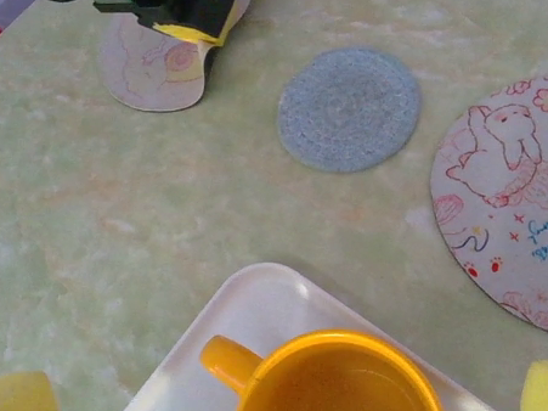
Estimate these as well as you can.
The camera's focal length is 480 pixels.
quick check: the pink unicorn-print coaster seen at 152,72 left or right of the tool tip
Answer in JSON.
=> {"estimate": "left"}
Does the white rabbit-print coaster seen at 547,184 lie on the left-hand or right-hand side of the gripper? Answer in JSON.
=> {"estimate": "right"}
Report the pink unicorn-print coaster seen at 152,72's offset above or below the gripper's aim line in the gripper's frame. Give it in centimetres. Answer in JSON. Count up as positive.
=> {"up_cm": 0.2}
